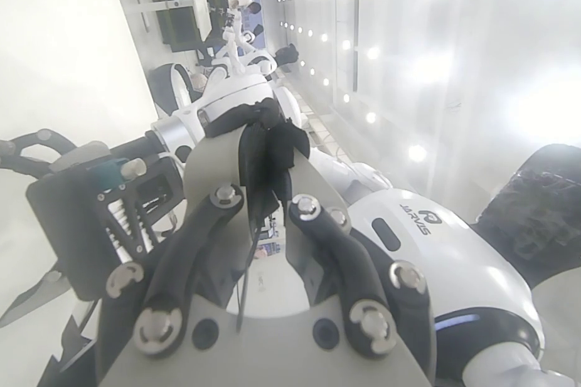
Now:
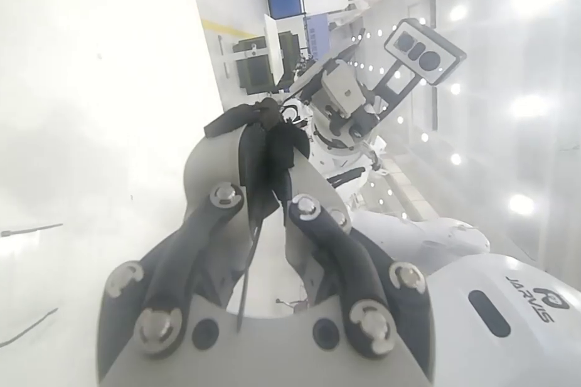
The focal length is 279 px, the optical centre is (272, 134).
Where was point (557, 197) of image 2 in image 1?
[443, 146]
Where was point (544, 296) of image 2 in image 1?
[425, 216]
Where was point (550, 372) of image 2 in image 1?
[425, 271]
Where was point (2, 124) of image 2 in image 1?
out of view
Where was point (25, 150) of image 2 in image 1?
out of view
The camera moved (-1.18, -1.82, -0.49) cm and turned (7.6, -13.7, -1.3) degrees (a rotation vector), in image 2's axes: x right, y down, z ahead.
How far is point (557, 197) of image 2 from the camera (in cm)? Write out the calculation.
Match in image 1: (443, 146)
Lens distortion: small
Without the rotation = (443, 146) rotated by (-7.6, 13.7, 1.3) degrees = (557, 196)
Disparity in y = 196 - 197 = -1 px, too small to triangulate
Depth by eye ~ 398.4 cm
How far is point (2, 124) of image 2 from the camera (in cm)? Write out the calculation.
Match in image 1: out of view, so can't triangulate
Depth by eye ~ 26.0 cm
